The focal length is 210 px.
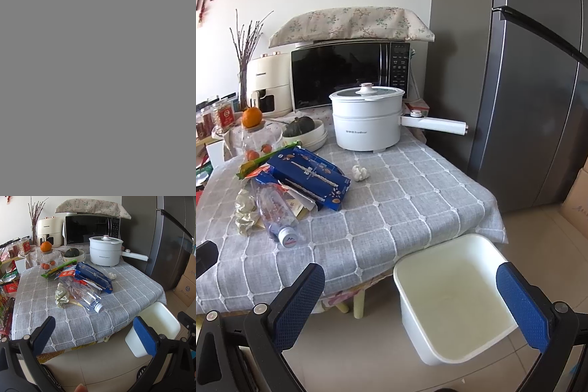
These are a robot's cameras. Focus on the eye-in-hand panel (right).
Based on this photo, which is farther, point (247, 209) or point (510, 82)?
point (510, 82)

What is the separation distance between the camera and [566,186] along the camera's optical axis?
82.8cm

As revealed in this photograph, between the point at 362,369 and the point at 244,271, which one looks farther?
the point at 362,369

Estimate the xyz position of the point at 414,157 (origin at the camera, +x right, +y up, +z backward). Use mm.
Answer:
(64, 113, -590)

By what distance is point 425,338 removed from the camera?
246 millimetres

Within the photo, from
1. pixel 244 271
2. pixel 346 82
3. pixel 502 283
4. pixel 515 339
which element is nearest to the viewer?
pixel 502 283

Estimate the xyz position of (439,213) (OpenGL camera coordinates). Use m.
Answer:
(0.092, -0.033, -0.394)

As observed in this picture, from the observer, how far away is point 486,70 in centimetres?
49.0

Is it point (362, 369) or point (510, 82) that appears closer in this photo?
point (362, 369)

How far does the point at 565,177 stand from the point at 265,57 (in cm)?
149.8

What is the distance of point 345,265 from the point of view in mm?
313

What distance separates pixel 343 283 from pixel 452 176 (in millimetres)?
359

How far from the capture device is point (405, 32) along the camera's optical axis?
0.565 metres

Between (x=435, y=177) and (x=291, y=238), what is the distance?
0.354 meters

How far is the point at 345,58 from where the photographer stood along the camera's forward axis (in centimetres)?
61.1

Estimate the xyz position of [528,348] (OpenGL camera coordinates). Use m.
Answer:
(0.386, -0.446, -0.371)

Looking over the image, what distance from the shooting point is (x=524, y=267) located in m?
0.605

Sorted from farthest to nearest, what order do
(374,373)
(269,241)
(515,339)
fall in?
(515,339), (374,373), (269,241)

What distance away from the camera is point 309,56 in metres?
0.567

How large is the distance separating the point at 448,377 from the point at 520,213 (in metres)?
0.783

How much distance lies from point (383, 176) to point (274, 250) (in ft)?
1.005

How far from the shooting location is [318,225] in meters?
0.373

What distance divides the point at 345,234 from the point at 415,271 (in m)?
0.162
